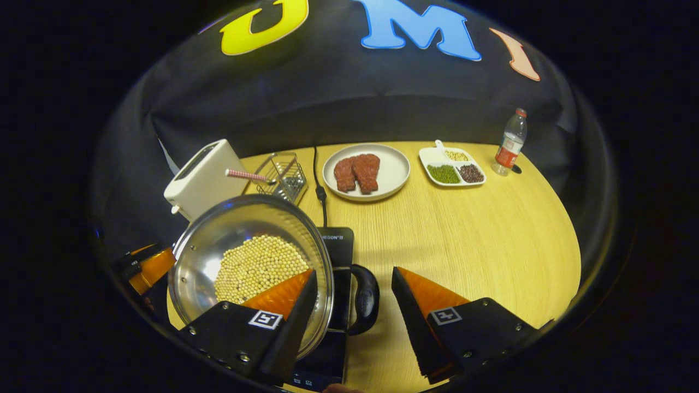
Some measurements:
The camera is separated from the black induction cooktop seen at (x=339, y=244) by 23.4 cm.
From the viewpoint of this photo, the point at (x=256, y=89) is 34.4 cm away.
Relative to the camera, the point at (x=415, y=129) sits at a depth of 45.9 cm.
